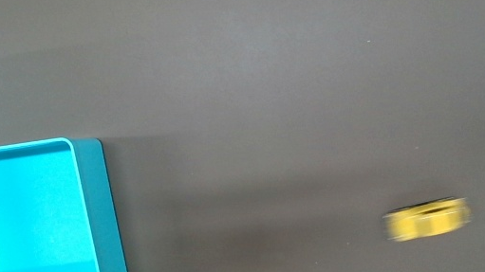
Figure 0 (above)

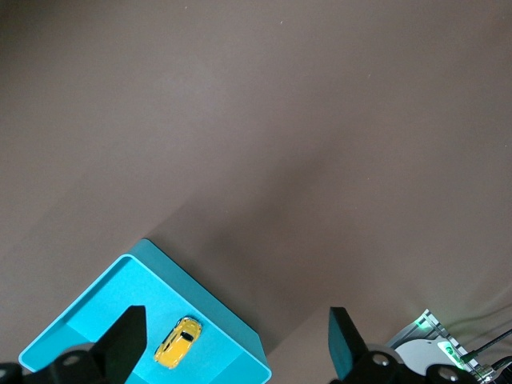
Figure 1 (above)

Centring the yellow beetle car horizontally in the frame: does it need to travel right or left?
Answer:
right
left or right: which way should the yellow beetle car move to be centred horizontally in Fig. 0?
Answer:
left
